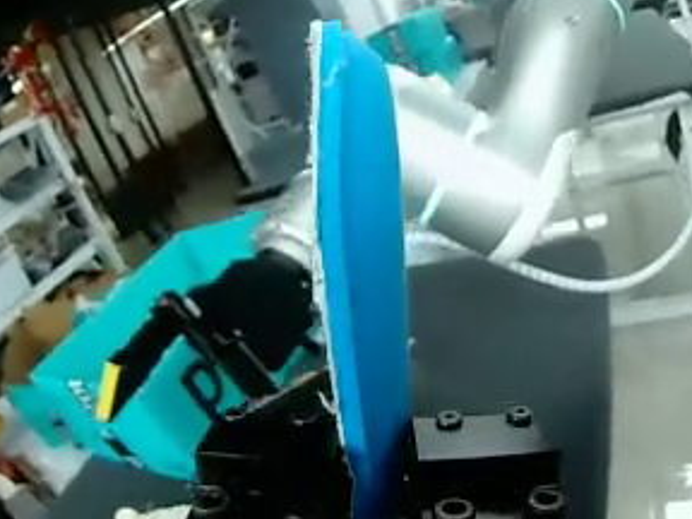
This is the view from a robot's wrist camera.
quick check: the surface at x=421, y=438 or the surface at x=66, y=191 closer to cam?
surface at x=421, y=438

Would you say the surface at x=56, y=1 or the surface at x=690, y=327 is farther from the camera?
surface at x=56, y=1

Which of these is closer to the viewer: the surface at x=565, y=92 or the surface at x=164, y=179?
surface at x=565, y=92

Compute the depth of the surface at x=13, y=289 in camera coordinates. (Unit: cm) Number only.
201

